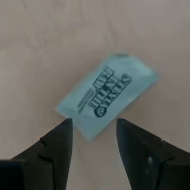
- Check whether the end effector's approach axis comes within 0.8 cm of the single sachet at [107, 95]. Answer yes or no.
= No.
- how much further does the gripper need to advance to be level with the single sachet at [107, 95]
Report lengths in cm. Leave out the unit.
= 1.5
